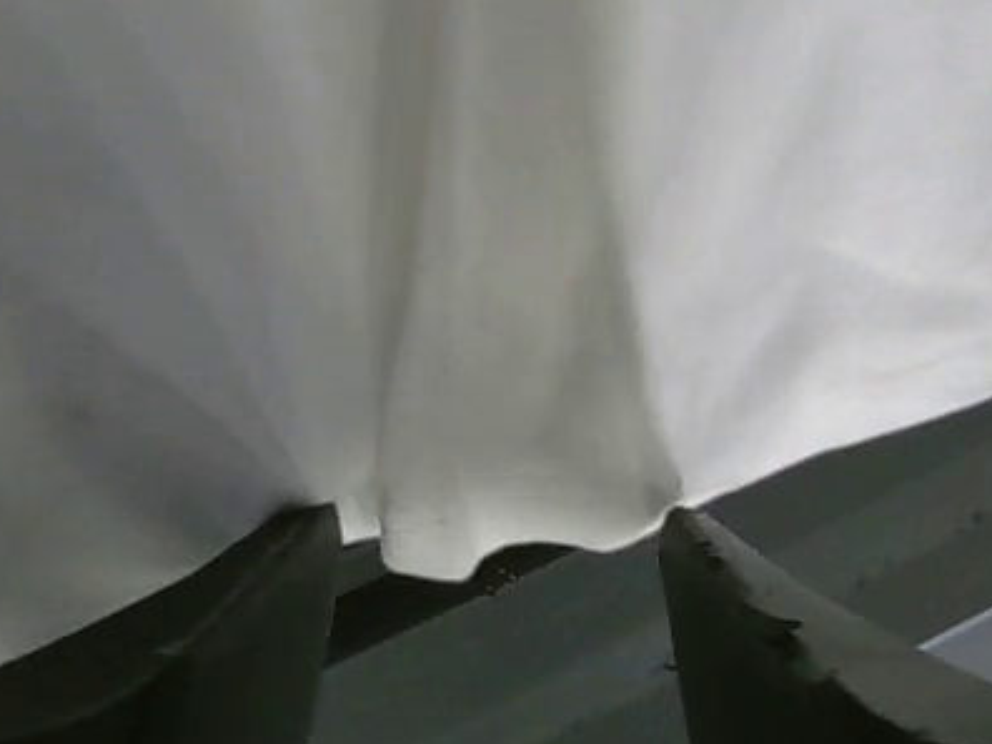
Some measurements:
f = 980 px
For the fingertips to be even with the white cloth seen at (484, 171), the arm must advance 0.8 centimetres.
